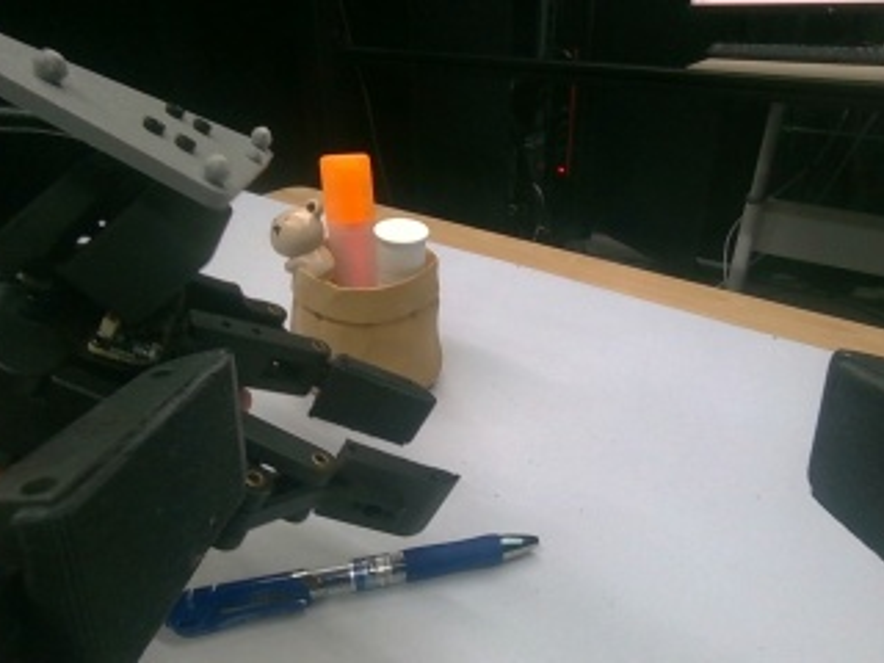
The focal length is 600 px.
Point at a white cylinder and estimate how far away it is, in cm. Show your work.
Location: (399, 233)
Endpoints: (400, 219), (400, 280)
Span in the image = 280 - 219 = 61 px
Physical span ~ 3.0 cm
Depth = focal length * physical span / span in the image = 600 * 3.0 / 61 = 29.5 cm
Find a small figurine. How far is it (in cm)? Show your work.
Location: (296, 227)
Endpoints: (293, 209), (307, 271)
Span in the image = sqrt((307 - 293)**2 + (271 - 209)**2) = 64 px
Physical span ~ 3.1 cm
Depth = focal length * physical span / span in the image = 600 * 3.1 / 64 = 29.1 cm
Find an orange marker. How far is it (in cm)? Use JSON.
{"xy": [346, 175], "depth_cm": 31.2}
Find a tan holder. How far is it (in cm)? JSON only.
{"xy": [374, 324], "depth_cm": 29.0}
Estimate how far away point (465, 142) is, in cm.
157.4
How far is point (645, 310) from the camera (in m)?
0.430
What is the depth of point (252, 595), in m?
0.215
